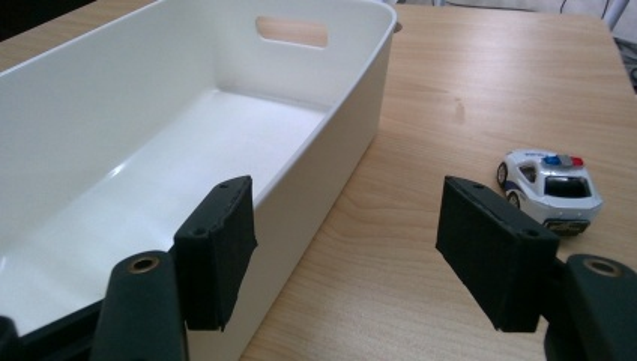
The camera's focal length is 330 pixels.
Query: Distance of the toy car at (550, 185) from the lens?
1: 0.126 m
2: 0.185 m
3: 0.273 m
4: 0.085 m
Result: 2
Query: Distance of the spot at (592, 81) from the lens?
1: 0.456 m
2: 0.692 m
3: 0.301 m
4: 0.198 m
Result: 3
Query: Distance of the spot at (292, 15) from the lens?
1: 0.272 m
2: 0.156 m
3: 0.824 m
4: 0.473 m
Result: 1
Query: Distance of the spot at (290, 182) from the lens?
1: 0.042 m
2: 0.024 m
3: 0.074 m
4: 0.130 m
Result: 4
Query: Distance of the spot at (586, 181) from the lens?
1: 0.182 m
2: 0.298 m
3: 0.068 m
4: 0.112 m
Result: 1
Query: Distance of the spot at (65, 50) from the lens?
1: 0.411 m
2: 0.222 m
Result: 2
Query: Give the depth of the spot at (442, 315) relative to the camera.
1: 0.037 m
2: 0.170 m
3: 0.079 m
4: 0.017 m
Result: 2
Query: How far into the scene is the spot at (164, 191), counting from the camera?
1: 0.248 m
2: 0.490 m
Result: 1
